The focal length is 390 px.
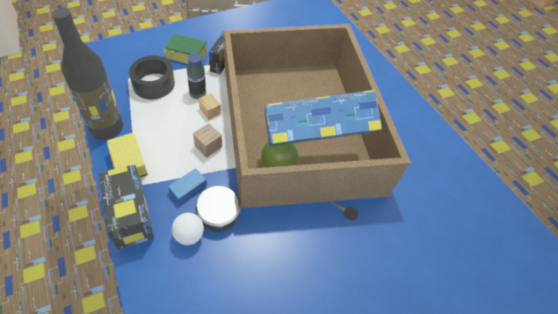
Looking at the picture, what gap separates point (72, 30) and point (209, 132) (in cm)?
32.4

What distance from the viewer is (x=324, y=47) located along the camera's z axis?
38.34 inches

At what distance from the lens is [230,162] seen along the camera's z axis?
0.826 meters

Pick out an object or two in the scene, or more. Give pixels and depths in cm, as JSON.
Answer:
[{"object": "block", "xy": [207, 140], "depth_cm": 79.9}, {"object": "can", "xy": [218, 208], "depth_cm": 72.4}, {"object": "box", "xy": [125, 207], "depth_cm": 66.0}, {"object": "sponge", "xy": [184, 47], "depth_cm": 96.7}]

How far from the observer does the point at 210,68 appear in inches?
38.03

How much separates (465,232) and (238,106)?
1.615 feet

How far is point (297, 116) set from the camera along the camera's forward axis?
704 mm

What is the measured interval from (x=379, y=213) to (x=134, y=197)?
18.37 inches

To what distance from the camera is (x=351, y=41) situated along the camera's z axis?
0.909 metres

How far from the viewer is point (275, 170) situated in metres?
0.682

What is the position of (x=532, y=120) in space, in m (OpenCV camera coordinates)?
(1.239, -0.186, 2.073)

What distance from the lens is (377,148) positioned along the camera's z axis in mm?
822

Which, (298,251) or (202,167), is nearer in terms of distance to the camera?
(298,251)

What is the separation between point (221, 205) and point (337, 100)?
287 mm

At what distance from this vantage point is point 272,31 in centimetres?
90.3

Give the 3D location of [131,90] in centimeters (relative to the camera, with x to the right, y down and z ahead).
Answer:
(-36.2, -16.3, 91.6)
